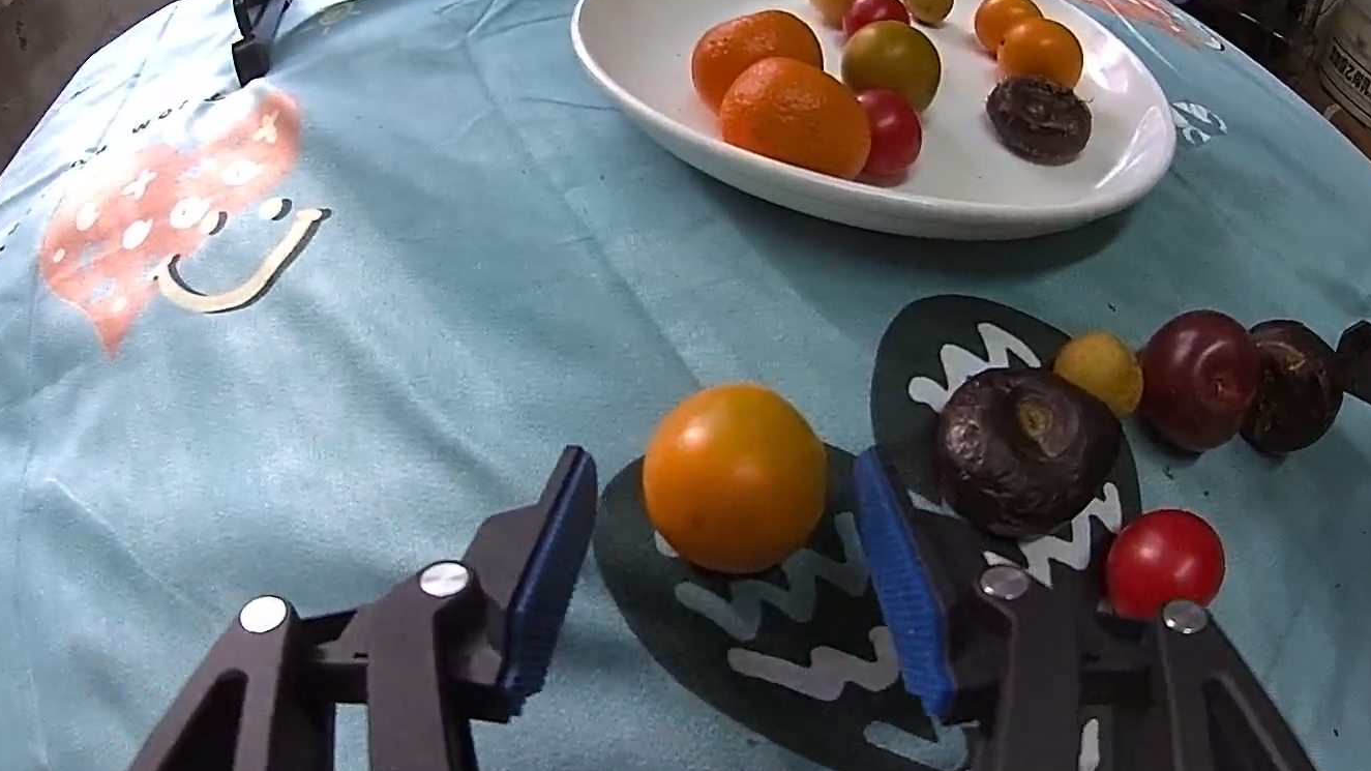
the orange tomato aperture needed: 0.04 m.
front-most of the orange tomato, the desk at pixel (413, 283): The orange tomato.
